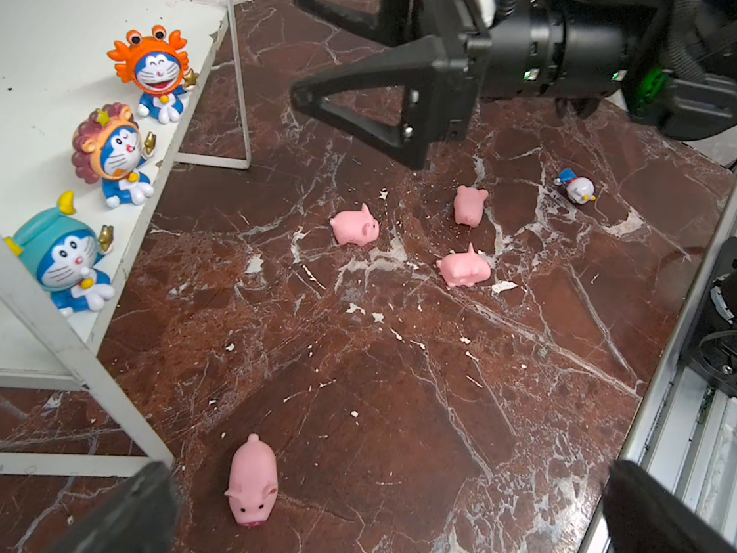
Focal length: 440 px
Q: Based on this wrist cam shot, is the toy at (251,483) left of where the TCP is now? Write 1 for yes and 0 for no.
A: 1
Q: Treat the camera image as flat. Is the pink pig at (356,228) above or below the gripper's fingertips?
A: Above
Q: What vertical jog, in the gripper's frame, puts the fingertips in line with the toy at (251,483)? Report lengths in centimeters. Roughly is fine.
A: 18cm down
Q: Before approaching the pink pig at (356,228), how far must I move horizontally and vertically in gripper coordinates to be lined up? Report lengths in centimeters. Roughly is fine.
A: 3cm left, 10cm down
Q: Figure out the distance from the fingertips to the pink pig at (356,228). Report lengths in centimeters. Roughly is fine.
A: Approx. 35cm
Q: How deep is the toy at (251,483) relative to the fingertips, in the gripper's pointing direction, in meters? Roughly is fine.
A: Approx. 0.13m
